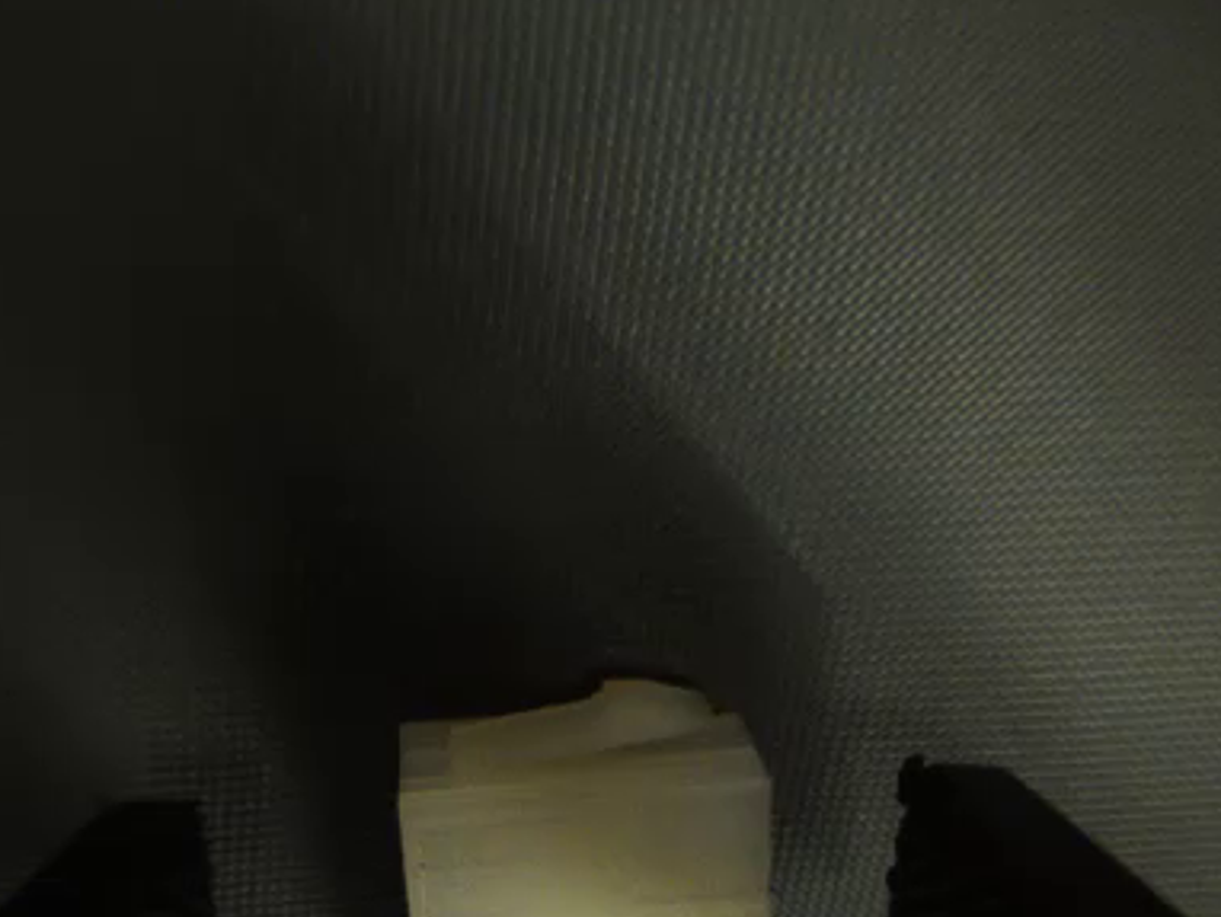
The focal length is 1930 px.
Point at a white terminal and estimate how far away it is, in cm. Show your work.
Location: (589, 899)
Endpoints: (406, 909), (772, 872)
Span in pixels = √((772 − 406)² + (909 − 872)²) = 368 px
Actual span ≈ 2.4 cm
Depth = focal length × actual span / span in pixels = 1930 × 2.4 / 368 = 12.6 cm
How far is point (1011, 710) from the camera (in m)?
0.150
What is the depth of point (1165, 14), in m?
0.132
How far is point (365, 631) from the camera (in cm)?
14.3
